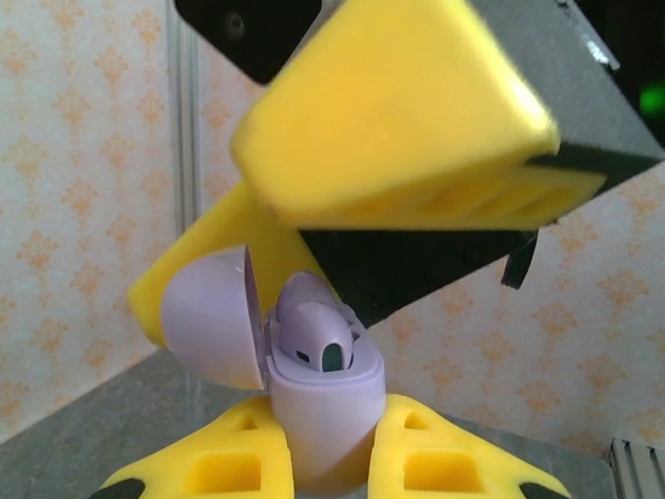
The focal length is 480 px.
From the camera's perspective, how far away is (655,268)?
1.965 feet

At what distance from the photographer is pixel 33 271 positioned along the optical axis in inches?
24.51

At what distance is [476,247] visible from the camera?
132 mm

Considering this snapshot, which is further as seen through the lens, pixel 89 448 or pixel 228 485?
pixel 89 448

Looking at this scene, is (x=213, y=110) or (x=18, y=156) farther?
(x=213, y=110)

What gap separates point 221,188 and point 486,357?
1.704 ft

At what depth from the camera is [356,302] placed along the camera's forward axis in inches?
5.91

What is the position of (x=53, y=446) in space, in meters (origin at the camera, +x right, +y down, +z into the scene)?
(-0.351, 0.248, 0.586)

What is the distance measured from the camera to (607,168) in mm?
74

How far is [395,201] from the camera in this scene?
64mm

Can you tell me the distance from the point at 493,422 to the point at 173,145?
0.693 metres

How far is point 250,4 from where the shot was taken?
5.74 inches

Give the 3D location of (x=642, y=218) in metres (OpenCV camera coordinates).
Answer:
(0.383, -0.038, 0.592)

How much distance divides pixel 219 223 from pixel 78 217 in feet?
2.096

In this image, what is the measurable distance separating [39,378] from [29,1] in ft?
1.607

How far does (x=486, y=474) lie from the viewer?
0.063 metres

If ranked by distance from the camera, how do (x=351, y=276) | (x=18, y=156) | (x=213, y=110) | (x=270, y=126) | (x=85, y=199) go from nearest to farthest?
(x=270, y=126) < (x=351, y=276) < (x=18, y=156) < (x=85, y=199) < (x=213, y=110)
